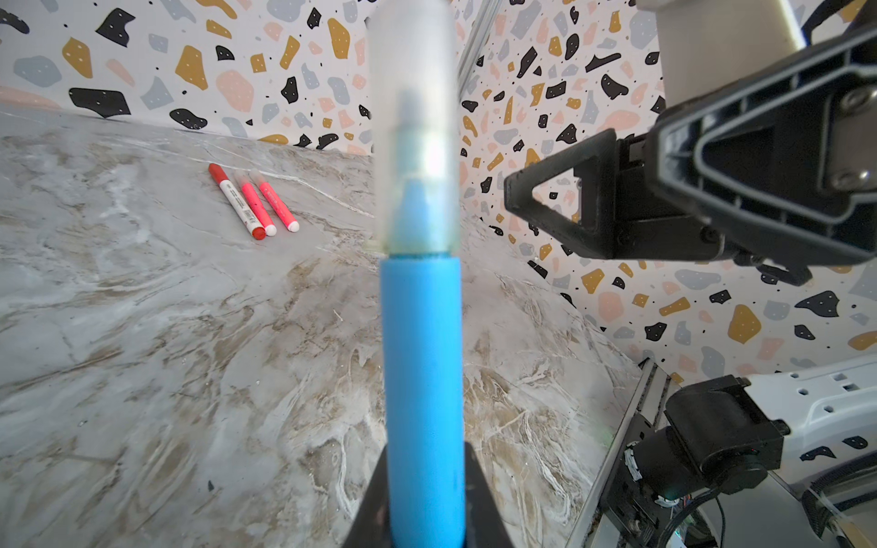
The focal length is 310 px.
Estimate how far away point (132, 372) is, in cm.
23.5
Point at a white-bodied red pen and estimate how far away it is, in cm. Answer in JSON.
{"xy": [220, 177], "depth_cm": 42.0}
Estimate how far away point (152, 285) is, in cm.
28.9
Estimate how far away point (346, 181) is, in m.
0.60
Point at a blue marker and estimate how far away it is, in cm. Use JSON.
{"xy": [412, 42], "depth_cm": 4.8}
